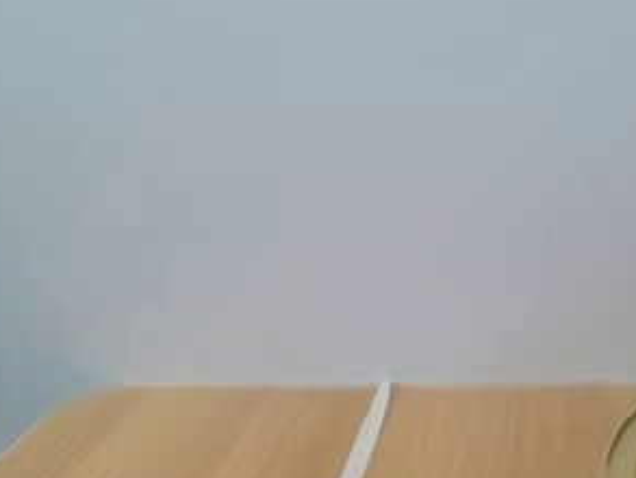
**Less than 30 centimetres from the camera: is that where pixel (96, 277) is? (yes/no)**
no

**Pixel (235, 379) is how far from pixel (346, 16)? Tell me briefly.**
Somewhere around 24.1 centimetres.

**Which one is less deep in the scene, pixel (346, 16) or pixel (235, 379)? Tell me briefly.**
Pixel (346, 16), it seems.

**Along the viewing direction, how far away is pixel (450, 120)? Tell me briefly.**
45.5 centimetres, roughly.

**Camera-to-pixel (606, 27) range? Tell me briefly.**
Maybe 41.4 centimetres.

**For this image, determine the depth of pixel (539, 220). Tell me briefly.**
Somewhere near 45.9 centimetres.

